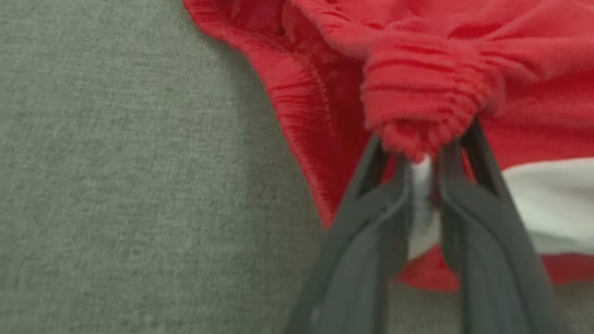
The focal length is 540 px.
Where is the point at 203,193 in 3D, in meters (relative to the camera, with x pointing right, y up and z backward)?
(-0.025, -0.007, -0.159)

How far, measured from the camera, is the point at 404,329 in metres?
0.146

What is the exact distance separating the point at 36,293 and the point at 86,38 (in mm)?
87

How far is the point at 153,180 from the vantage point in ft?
0.521

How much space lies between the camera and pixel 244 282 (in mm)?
146

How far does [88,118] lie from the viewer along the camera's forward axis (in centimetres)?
16.8

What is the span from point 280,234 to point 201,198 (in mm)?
24

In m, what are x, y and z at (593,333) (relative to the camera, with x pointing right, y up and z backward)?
(0.087, -0.051, -0.154)

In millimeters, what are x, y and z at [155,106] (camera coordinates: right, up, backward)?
(-42, 19, -175)

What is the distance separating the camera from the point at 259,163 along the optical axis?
0.168 metres

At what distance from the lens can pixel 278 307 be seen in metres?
0.144

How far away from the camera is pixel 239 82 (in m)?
0.188

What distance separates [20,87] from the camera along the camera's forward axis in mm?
170

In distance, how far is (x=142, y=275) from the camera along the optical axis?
143mm
